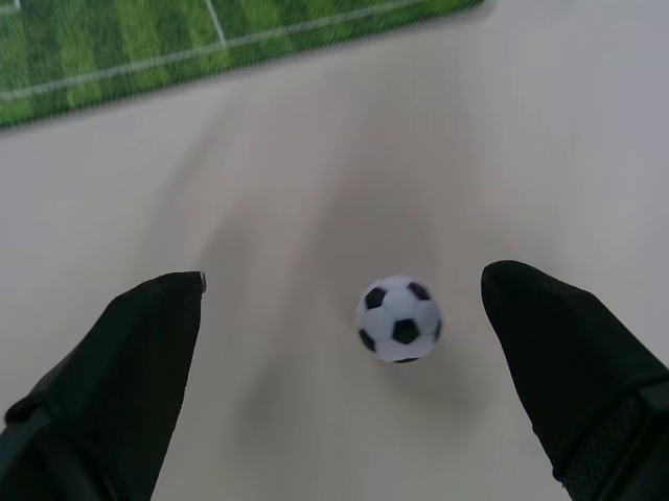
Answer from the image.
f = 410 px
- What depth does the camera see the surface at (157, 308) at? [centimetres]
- Approximately 7.3 cm.
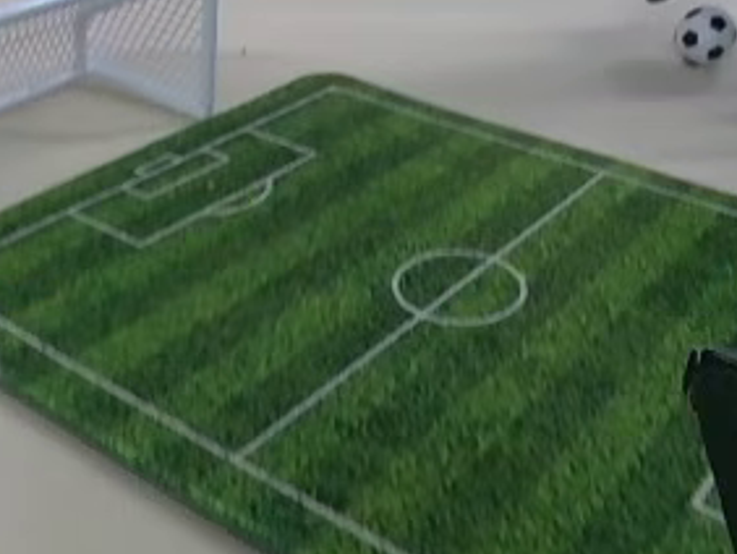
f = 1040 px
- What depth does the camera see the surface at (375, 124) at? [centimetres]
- Approximately 34.0 cm.
